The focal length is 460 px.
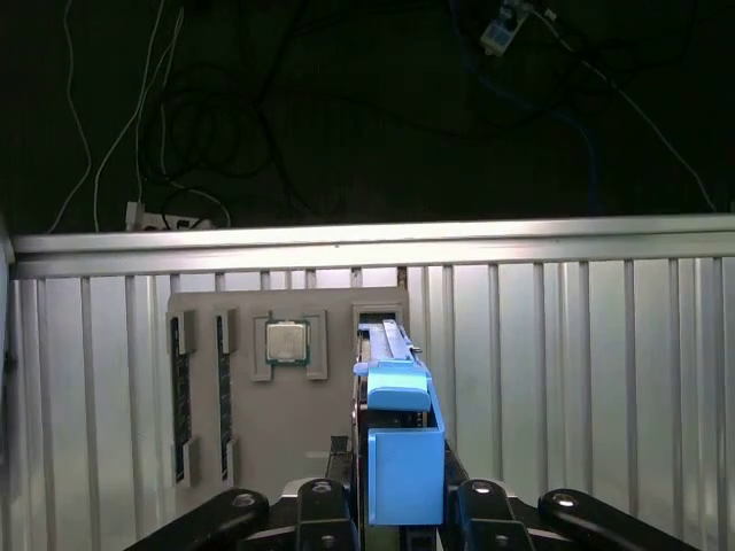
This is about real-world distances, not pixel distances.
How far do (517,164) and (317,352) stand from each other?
1036 millimetres

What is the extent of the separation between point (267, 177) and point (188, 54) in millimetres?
405

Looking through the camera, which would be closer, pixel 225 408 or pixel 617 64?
pixel 225 408

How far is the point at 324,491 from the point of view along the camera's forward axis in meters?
0.106

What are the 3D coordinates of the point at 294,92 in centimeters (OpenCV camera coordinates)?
(-19.9, -51.5, 123.2)

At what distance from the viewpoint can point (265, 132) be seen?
4.051ft

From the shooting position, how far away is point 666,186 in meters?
1.238

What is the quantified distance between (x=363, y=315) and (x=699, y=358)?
302 millimetres

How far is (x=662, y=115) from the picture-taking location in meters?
1.234

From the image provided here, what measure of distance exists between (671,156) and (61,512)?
4.903ft

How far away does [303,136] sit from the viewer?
1233mm

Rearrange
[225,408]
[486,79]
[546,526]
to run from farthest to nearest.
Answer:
[486,79] > [225,408] > [546,526]

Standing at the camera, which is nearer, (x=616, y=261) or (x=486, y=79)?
(x=616, y=261)

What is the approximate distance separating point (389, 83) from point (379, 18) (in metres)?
0.177

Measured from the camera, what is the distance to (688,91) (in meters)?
1.233

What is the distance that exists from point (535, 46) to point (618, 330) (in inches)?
43.29

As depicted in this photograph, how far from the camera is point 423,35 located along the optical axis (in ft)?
4.021

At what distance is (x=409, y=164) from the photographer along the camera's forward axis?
48.56 inches

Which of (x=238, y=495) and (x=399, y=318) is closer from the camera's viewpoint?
(x=238, y=495)

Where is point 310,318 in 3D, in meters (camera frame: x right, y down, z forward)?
(-0.048, 0.031, 0.383)

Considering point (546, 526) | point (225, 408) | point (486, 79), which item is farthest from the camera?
point (486, 79)

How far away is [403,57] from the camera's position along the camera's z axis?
1.228 m

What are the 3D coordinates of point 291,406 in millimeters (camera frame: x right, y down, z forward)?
(-66, 108, 391)
